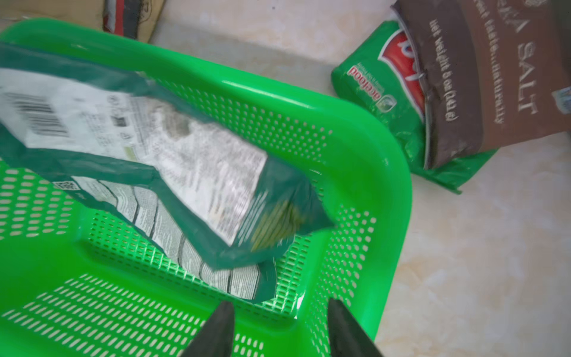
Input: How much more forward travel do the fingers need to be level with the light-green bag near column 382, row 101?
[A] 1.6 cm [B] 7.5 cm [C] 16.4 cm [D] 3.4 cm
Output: C
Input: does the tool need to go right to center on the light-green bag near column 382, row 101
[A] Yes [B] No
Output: A
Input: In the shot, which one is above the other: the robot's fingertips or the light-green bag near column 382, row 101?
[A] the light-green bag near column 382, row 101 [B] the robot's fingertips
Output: A
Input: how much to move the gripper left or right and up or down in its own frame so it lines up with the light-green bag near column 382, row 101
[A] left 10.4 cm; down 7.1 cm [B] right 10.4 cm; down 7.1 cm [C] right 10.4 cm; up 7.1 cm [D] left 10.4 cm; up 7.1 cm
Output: C
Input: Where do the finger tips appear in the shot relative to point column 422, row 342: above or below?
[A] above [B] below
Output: A
